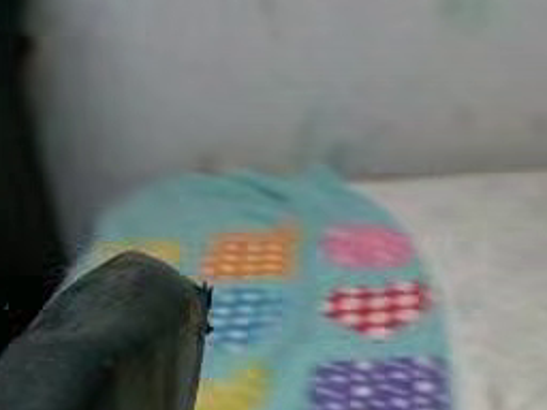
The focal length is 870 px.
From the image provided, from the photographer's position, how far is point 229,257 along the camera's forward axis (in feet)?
3.659

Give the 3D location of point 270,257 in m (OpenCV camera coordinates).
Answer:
(-0.002, 0.067, 1.101)

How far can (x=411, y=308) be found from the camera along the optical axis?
0.950m

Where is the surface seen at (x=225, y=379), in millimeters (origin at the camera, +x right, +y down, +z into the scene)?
(-46, 174, 870)

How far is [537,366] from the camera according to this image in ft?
2.652

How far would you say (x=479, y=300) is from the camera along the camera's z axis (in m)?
0.945

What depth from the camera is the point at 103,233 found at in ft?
4.047

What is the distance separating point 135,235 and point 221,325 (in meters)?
0.292

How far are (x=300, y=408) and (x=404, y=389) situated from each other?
0.330ft

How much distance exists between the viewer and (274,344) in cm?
91.6

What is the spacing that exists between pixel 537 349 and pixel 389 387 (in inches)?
6.20

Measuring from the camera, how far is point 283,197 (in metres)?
1.262

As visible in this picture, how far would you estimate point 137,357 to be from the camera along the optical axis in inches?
3.08

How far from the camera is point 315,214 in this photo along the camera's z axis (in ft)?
3.933

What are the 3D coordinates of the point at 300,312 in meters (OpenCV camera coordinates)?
(0.031, 0.121, 0.968)

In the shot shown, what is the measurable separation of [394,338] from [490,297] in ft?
0.431
